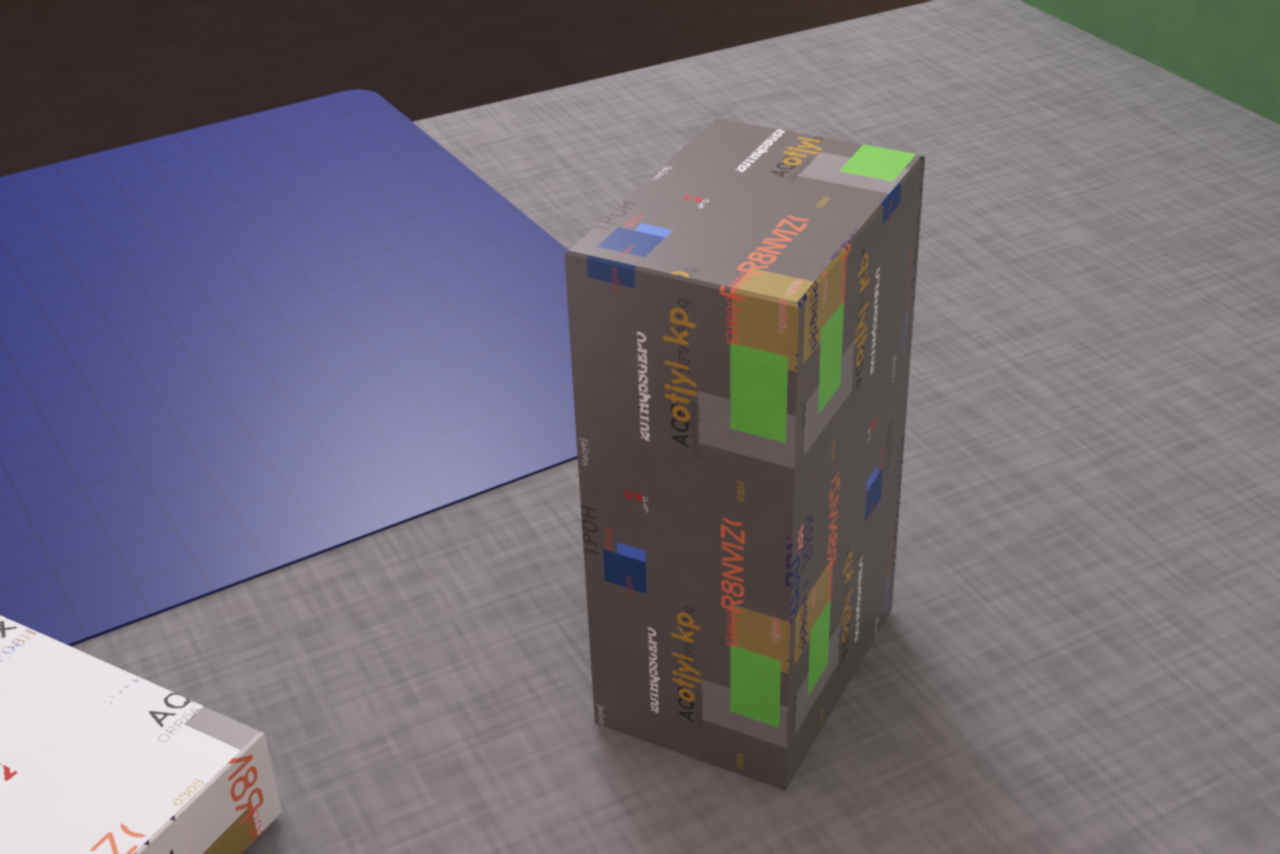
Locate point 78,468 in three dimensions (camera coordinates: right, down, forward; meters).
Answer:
(-0.209, 0.015, 0.613)

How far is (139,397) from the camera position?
65.2 centimetres

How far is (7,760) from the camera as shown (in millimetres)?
445

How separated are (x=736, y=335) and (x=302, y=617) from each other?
21.7 cm

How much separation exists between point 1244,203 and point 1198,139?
0.228 ft

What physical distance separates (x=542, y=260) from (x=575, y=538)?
19.8 centimetres

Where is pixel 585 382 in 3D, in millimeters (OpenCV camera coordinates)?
(-14, -11, 425)

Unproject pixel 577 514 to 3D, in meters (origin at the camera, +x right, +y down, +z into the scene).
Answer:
(-0.022, 0.031, 0.583)

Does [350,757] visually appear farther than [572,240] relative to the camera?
No

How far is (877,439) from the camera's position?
18.48 inches

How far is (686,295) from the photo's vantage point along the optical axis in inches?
15.54

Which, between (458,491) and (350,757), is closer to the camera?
(350,757)

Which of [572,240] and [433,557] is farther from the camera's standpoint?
[572,240]

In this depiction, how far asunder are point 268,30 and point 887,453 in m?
2.338

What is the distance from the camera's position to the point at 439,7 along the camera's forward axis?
269.2 cm

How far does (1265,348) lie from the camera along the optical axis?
658 mm

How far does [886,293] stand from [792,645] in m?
0.098

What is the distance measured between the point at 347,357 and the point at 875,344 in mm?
291

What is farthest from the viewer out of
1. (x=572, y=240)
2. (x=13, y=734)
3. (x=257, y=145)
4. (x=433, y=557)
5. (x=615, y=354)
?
(x=257, y=145)

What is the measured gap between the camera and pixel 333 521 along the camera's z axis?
0.582 metres

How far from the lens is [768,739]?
1.523 ft

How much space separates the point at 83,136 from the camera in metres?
2.318

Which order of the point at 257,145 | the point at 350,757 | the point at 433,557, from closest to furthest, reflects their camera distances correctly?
the point at 350,757
the point at 433,557
the point at 257,145
